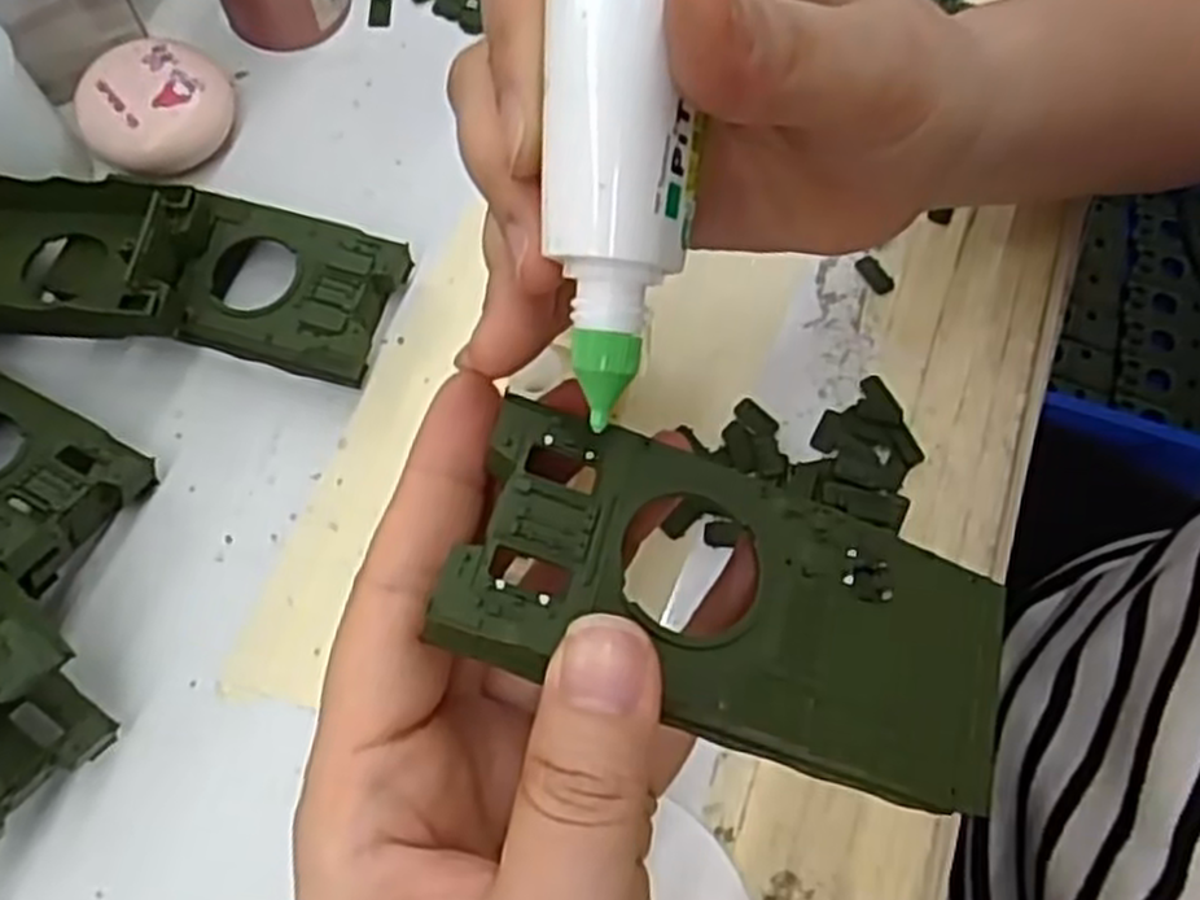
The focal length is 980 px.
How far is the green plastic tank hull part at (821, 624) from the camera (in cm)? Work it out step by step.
Edges: (428, 602), (1002, 602)
True size ≈ 10.2 cm
Size in the image = 1002 − 428 = 574 px
Depth = focal length × true size / size in the image = 980 × 10.2 / 574 = 17.4 cm
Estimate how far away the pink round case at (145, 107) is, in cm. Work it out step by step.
Edges: (72, 104), (235, 104)
True size ≈ 5.4 cm
Size in the image = 235 − 72 = 163 px
Depth = focal length × true size / size in the image = 980 × 5.4 / 163 = 32.5 cm
